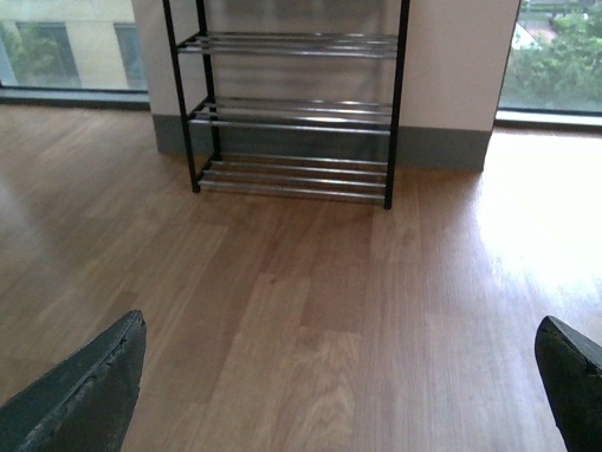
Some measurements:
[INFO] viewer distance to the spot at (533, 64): 133.5 centimetres.
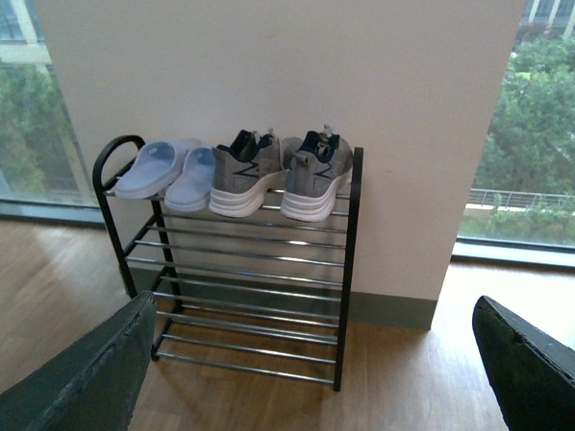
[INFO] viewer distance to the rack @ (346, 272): 70.5 centimetres.
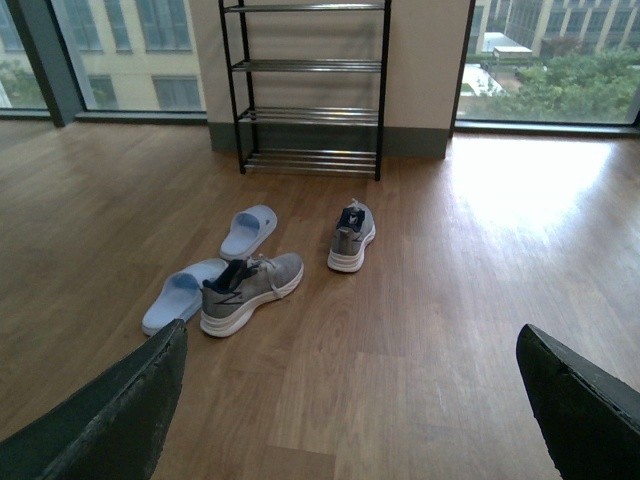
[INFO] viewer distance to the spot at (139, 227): 117.8 centimetres.
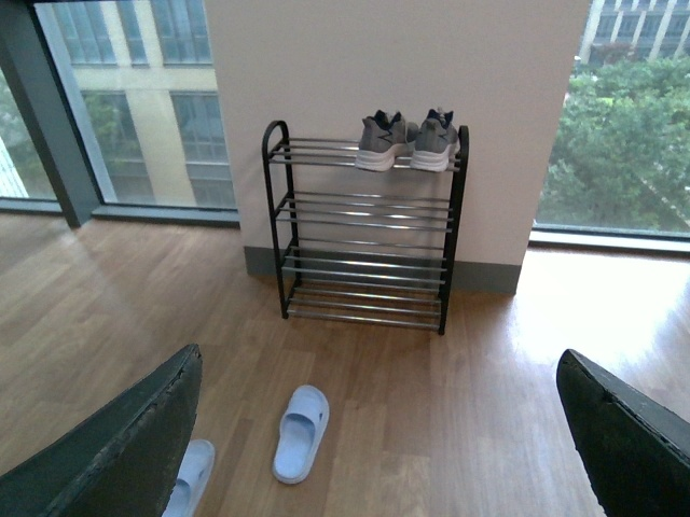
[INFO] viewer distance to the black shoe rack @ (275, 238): 124.6 centimetres.
